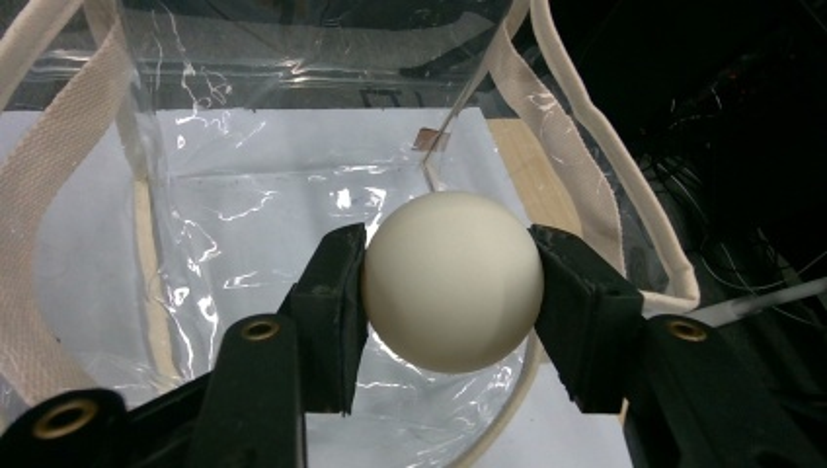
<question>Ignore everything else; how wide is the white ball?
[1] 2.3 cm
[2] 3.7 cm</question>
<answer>2</answer>
